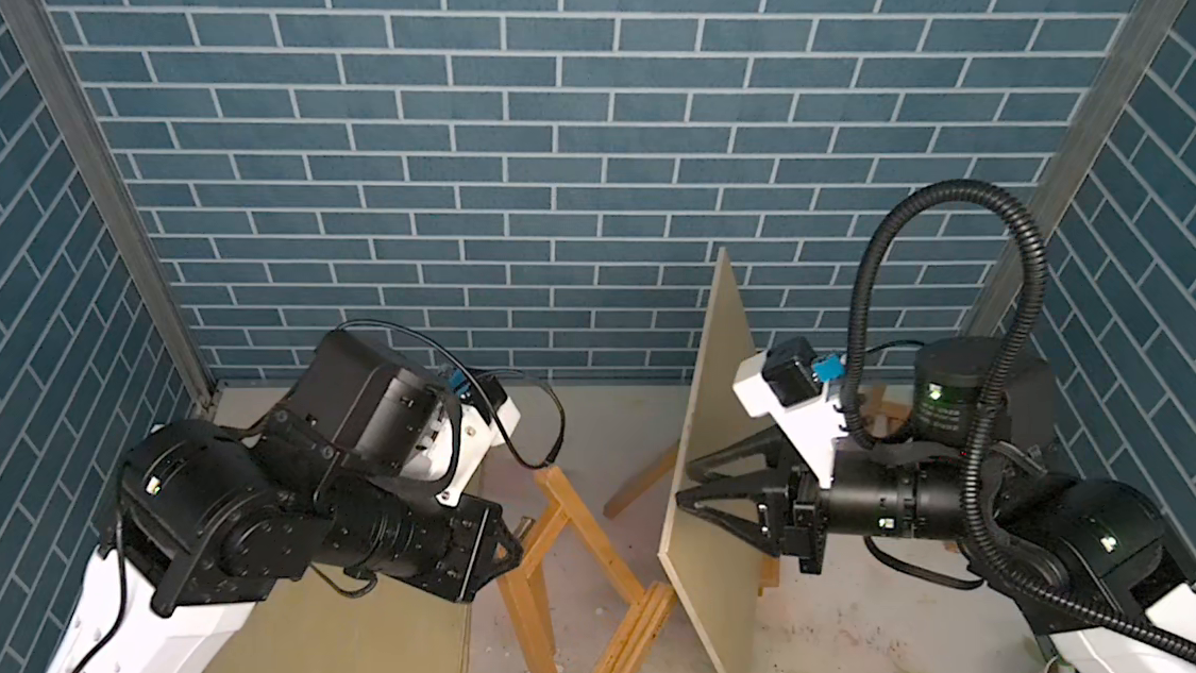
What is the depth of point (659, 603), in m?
0.748
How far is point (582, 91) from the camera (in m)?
0.915
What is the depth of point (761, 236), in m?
1.062
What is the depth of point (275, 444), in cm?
40.5
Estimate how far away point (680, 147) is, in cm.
96.5
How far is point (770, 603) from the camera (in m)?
0.981
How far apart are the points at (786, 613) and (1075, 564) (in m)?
0.599
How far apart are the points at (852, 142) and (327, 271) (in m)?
0.710
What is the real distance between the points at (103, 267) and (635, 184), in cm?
69.4
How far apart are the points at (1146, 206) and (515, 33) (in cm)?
72.6
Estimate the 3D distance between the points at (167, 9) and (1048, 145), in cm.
104.4
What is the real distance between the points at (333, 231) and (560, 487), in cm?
62.5
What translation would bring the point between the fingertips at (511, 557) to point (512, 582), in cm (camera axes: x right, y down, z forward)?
0.1, 1.8, 0.2
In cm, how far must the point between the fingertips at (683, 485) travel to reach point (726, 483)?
5.0
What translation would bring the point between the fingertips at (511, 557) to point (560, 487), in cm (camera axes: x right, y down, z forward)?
3.7, -5.1, 3.4
